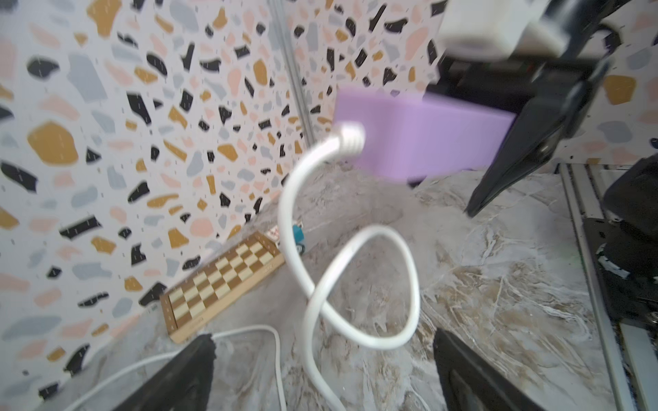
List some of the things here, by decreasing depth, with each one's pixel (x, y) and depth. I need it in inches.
1. small blue toy: [298, 235], 21.8 in
2. wooden chessboard: [187, 306], 17.2 in

